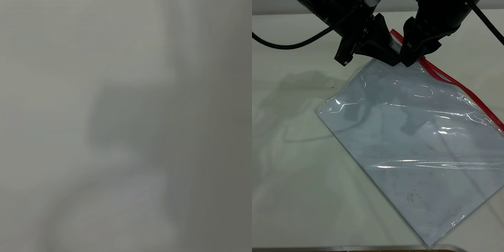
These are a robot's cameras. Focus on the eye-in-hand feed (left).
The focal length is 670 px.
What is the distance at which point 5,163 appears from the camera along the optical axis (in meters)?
0.226

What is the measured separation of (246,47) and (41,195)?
3.38 inches

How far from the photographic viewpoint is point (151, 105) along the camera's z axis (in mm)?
227

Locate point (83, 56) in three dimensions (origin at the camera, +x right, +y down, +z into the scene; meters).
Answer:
(-0.015, -0.025, 0.239)

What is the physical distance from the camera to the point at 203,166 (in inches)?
8.48

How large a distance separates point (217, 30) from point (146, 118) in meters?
0.042

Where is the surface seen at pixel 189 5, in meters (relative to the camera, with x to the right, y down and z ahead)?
(0.023, -0.044, 0.242)

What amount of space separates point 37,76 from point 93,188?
4.8 centimetres

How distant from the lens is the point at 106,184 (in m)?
0.218

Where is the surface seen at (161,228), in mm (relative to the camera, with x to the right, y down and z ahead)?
(11, 32, 209)

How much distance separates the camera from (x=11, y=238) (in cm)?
21.4

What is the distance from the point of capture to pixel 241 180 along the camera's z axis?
0.212m

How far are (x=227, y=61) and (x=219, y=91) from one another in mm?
12

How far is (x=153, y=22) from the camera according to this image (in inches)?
9.48

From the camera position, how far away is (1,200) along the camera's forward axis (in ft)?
0.723

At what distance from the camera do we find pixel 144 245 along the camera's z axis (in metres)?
0.207

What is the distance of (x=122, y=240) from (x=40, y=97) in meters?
0.059

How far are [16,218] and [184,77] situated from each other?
0.238ft
